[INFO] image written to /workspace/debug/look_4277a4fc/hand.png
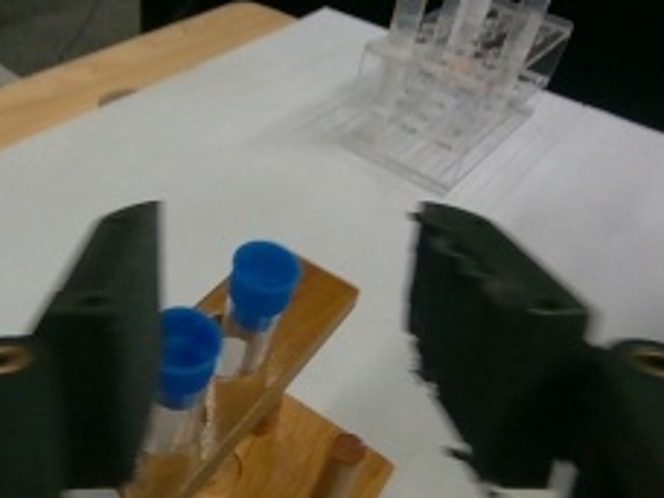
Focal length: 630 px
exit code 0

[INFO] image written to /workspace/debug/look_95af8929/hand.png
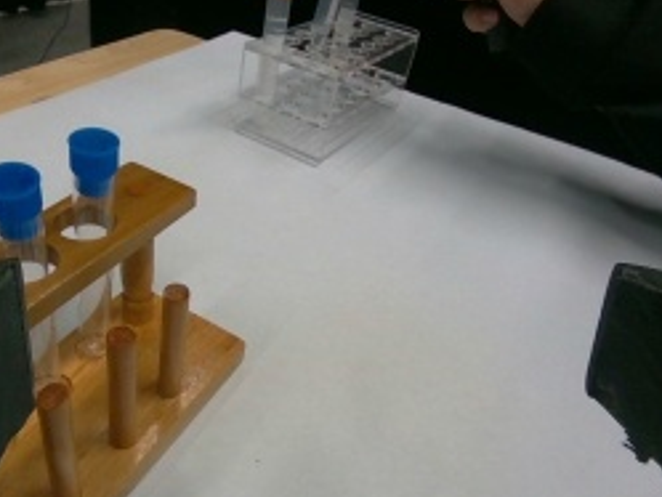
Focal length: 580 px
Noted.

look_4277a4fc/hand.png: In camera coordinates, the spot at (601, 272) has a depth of 38.2 centimetres.
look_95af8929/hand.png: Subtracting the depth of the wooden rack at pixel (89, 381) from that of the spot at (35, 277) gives -5.5 centimetres.
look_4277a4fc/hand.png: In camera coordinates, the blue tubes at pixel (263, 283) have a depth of 14.7 centimetres.
